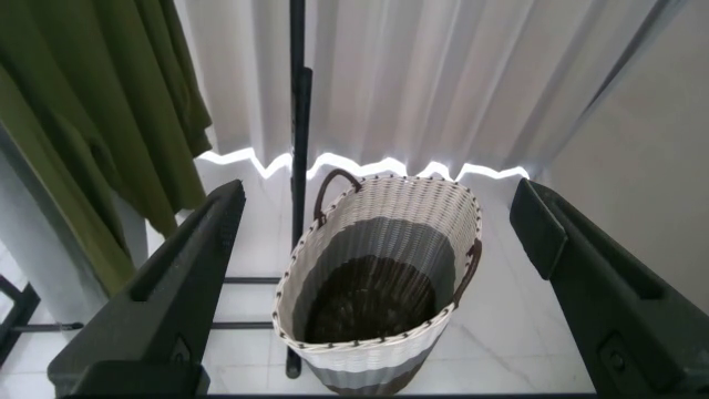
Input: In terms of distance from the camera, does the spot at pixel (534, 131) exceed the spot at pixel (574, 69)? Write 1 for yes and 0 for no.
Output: 1
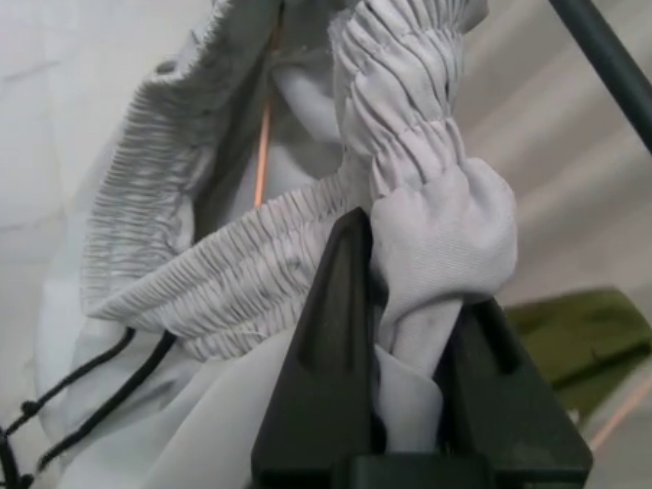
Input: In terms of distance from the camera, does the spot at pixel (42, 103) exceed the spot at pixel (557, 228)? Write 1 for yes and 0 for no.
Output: 1
